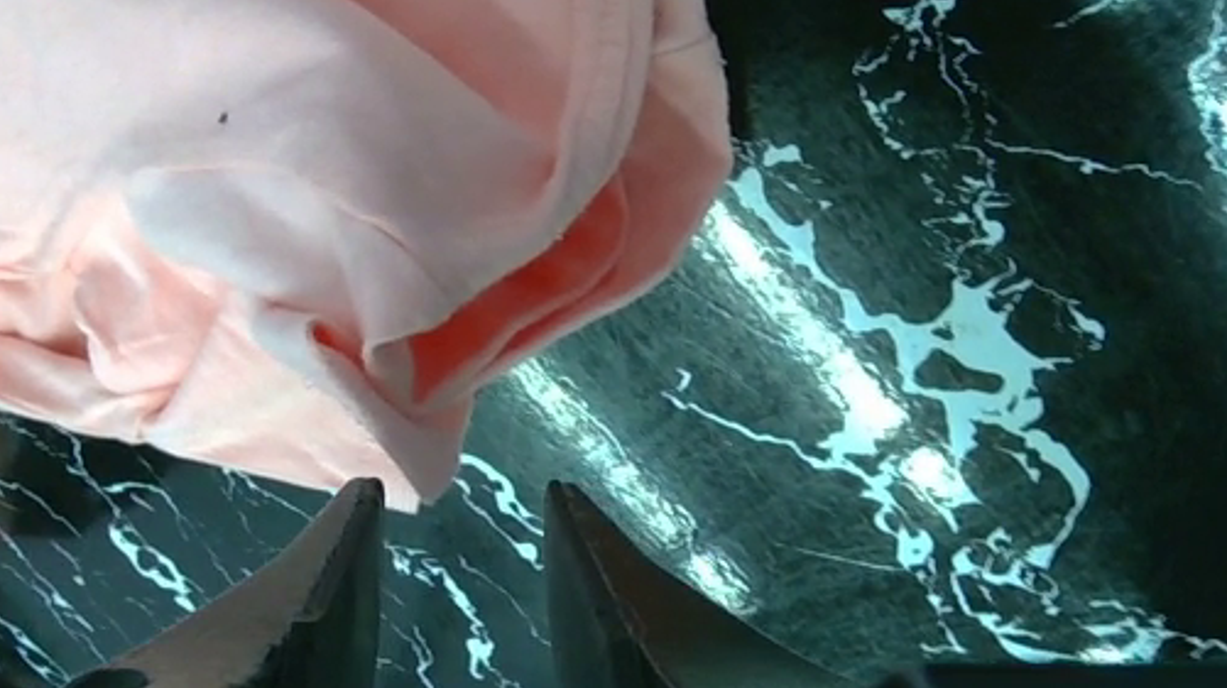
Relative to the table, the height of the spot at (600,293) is 3 cm.
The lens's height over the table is 21 cm.
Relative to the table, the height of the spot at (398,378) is 6 cm.
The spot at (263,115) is 4 cm above the table.
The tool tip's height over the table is 11 cm.
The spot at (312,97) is 4 cm above the table.
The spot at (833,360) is 0 cm above the table.
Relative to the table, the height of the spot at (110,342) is 3 cm.
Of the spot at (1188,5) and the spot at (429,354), the spot at (429,354) is higher.
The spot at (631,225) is 2 cm above the table.
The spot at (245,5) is 3 cm above the table.
